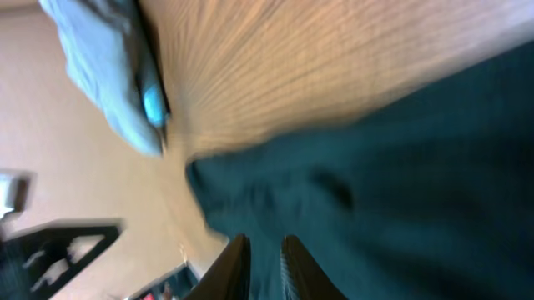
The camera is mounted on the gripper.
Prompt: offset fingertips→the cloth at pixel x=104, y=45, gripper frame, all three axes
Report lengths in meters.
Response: 0.230 m left, 0.047 m up, 0.334 m forward

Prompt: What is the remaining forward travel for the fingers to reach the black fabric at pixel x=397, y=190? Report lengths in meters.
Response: ~0.042 m

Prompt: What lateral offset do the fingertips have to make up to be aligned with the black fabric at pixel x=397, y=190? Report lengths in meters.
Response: 0.066 m right

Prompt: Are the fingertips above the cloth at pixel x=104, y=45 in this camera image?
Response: no

